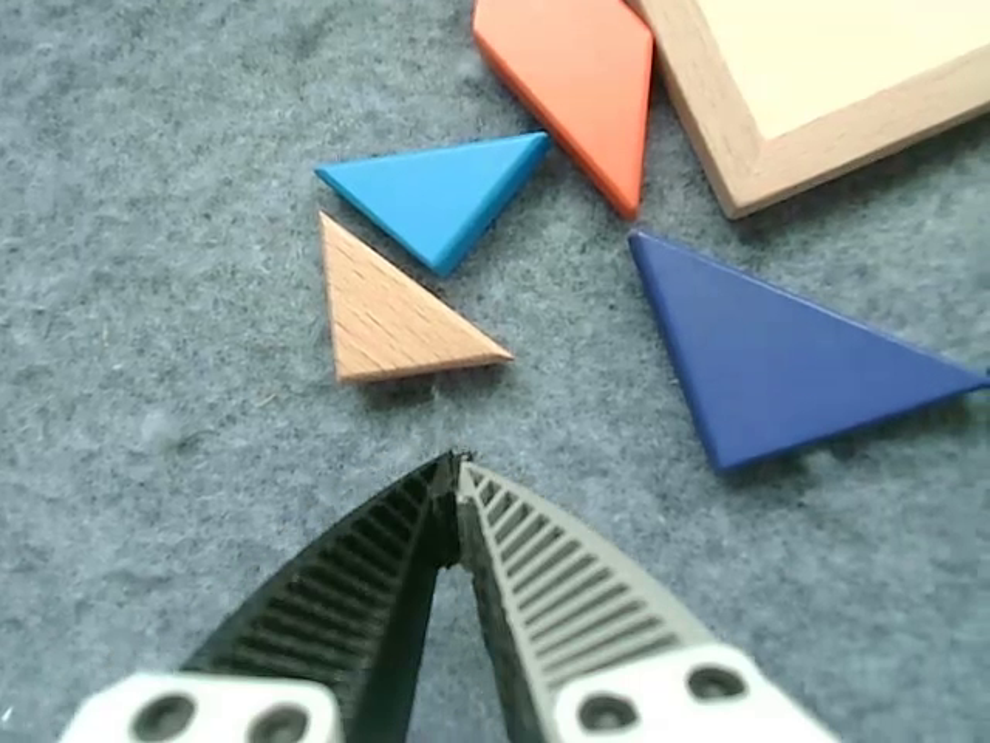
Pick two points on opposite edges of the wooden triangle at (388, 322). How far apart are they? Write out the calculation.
True span ≈ 2.3 cm
Edges: (346, 380), (418, 283)
Span in the image = √((418 - 346)² + (380 - 283)²) = 121 px
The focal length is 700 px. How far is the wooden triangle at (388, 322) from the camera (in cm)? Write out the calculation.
Distance from the camera = focal length × true span / span in the image = 700 × 2.3 / 121 = 13.3 cm
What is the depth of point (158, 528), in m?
0.148
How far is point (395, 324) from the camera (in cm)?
13.4
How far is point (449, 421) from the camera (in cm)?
14.0
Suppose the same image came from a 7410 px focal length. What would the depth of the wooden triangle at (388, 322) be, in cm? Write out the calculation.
Distance from the camera = focal length × true span / span in the image = 7410 × 2.3 / 121 = 140.9 cm
